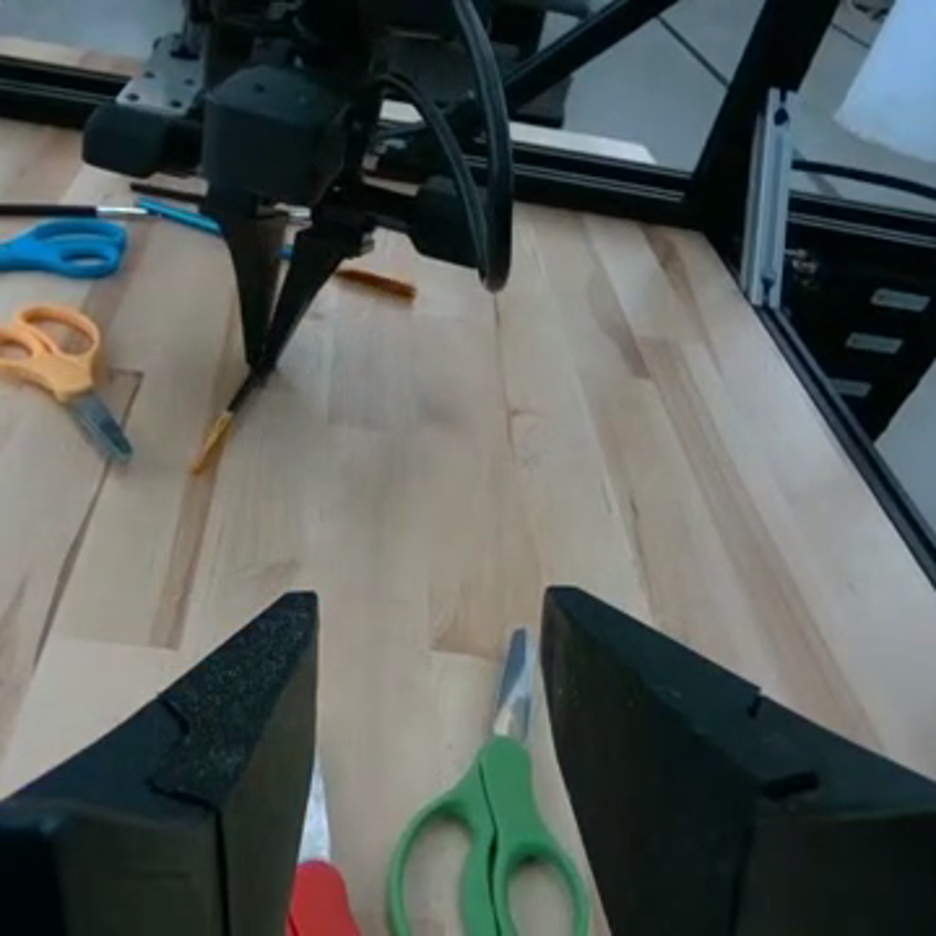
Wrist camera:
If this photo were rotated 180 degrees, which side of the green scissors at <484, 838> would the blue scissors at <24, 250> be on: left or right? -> Right.
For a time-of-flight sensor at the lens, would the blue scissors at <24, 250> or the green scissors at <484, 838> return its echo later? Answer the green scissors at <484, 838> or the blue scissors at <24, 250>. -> The blue scissors.
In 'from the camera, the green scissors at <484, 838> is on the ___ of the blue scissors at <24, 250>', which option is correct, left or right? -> Right.
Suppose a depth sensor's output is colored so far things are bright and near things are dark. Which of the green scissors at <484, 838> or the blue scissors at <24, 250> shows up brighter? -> The blue scissors.
